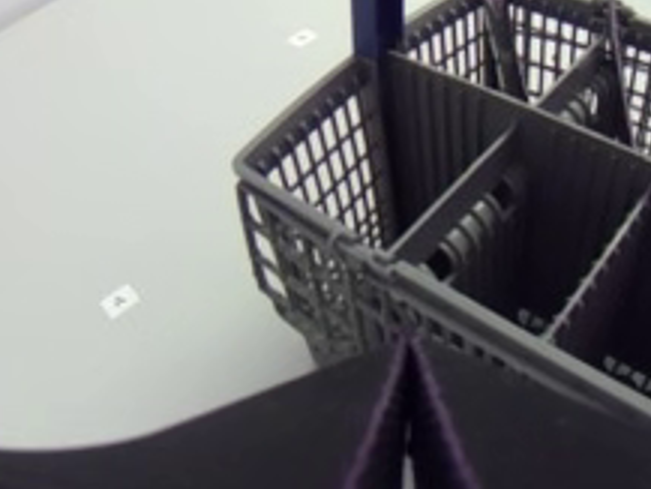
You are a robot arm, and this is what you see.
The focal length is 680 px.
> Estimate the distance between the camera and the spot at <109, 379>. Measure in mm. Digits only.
308
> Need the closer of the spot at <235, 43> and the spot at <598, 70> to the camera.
spot at <598, 70>
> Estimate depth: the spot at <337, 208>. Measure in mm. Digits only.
262
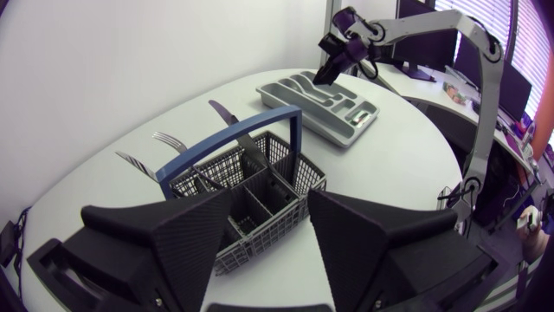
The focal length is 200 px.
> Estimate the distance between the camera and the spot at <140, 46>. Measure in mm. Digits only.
483
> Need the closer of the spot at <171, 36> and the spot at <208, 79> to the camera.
spot at <171, 36>
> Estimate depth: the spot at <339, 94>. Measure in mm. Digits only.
654
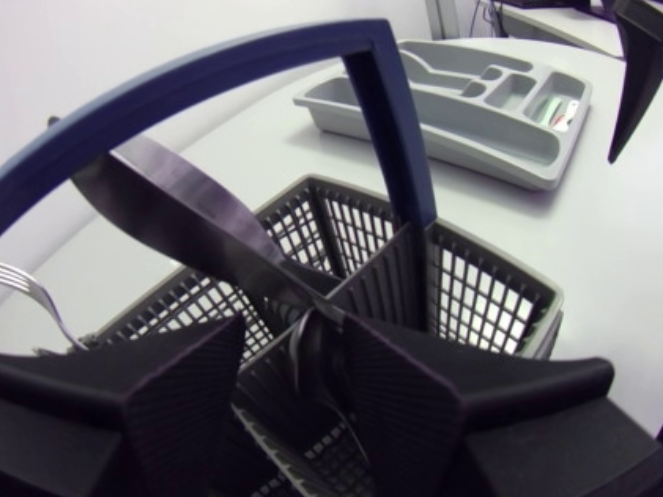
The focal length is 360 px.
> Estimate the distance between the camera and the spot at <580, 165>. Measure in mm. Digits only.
317
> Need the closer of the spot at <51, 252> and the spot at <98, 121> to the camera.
spot at <98, 121>
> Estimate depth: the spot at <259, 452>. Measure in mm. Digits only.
158
